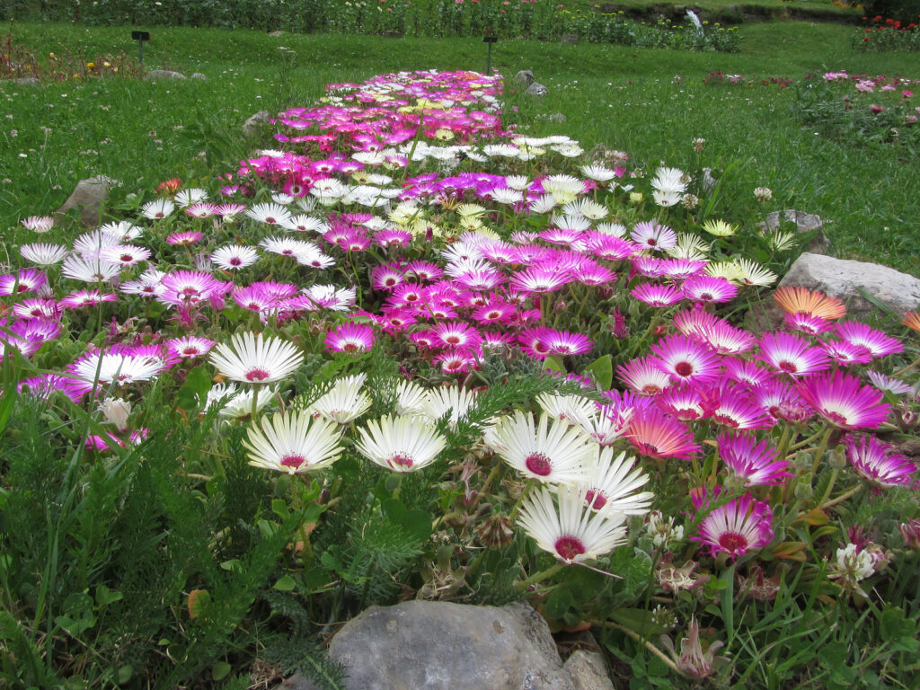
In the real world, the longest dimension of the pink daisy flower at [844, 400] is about 2 inches.
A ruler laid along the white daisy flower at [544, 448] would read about 2 inches.
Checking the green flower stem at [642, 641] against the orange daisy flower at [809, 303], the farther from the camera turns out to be the orange daisy flower.
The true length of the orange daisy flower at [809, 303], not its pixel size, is 2 inches.
